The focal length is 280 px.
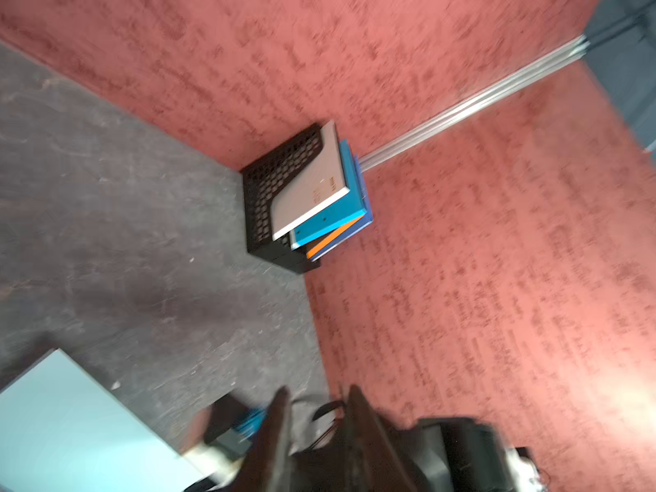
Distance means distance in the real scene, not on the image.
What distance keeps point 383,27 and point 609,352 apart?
829 mm

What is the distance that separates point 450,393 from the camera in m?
0.767

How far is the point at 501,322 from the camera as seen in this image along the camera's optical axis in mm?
744

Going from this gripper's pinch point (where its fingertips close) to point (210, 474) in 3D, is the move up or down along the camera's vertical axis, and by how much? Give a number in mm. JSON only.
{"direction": "down", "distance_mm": 99}

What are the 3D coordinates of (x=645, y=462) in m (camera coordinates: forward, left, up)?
(0.602, -0.661, -0.423)

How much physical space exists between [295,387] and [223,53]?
728 mm

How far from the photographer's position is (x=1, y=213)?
0.322 metres

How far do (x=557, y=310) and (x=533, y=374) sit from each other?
15.9 cm

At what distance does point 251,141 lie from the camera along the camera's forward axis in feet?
2.401

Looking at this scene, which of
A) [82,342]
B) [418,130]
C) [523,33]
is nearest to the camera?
[82,342]

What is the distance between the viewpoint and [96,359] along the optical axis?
1.192 ft

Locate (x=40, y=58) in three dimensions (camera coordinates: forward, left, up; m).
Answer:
(0.425, 0.461, 0.282)

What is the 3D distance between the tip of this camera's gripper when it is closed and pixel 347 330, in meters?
0.853

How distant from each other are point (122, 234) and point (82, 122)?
18.6cm

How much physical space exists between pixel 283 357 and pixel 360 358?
281 mm

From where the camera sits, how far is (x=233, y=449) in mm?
184

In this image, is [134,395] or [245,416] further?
[134,395]

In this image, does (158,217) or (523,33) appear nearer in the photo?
(158,217)

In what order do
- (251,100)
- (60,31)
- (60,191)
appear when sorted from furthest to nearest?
(251,100)
(60,31)
(60,191)

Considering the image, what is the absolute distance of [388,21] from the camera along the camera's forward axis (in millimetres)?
540

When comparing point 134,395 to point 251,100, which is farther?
point 251,100

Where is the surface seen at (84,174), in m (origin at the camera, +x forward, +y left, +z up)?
(0.420, 0.383, 0.105)

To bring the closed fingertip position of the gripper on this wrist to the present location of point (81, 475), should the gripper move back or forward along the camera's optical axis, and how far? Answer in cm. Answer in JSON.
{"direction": "forward", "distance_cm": 22.1}

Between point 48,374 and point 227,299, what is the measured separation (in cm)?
31.4

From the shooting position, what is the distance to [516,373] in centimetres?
71.4

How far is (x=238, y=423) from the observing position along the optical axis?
0.611 feet

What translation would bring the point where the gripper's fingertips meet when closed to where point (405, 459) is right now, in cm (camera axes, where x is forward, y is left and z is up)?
(6.4, -4.7, -6.4)
